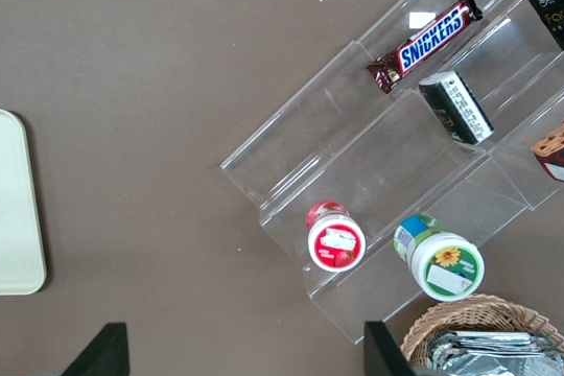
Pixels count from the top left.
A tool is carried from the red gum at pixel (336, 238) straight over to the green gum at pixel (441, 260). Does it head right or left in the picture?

right

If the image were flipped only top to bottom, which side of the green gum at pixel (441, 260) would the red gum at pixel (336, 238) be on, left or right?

left

